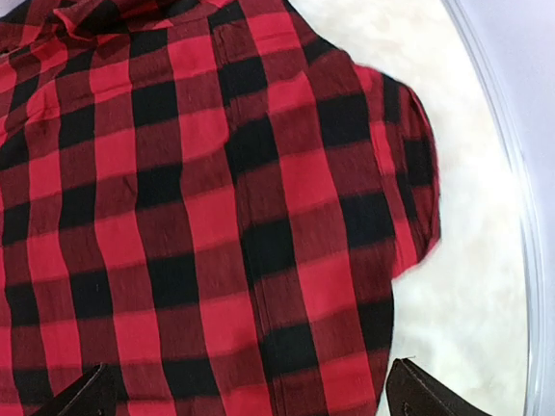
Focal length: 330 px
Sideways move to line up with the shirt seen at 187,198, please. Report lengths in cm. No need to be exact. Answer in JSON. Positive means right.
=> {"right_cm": -5}
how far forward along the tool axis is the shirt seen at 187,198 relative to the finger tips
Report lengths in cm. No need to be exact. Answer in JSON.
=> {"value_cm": 17}
